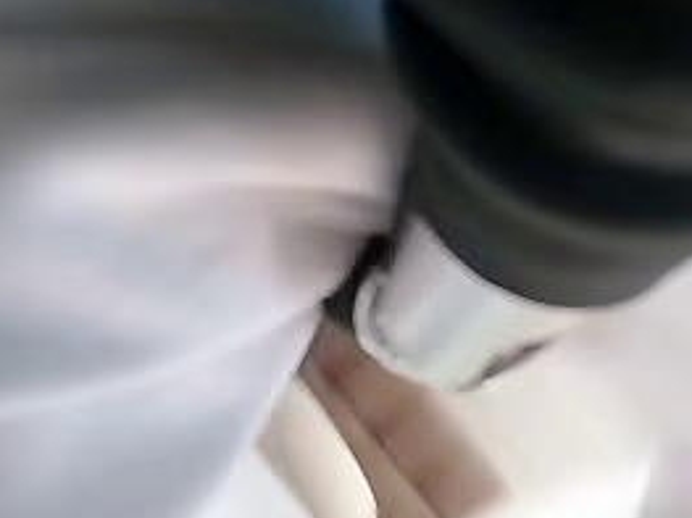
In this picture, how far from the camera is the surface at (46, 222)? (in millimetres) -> About 86 mm.
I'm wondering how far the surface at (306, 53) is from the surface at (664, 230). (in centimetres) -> approx 3.6 cm
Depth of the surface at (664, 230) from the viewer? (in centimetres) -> 7.2 cm.
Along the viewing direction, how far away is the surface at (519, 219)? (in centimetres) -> I'd estimate 7.9 cm.
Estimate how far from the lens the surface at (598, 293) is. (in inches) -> 3.5 in or so.
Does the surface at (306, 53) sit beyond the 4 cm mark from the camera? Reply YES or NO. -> YES.
